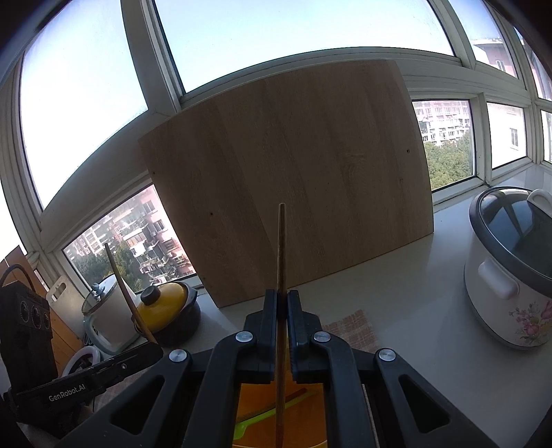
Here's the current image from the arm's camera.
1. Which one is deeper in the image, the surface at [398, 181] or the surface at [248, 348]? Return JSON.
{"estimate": "surface at [398, 181]"}
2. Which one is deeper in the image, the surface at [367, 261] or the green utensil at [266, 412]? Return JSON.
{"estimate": "surface at [367, 261]"}
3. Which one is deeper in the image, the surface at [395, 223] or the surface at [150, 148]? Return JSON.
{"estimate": "surface at [395, 223]"}
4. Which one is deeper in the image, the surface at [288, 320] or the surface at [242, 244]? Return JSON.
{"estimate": "surface at [242, 244]"}
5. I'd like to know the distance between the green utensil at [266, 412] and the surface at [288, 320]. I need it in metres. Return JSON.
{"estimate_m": 0.162}
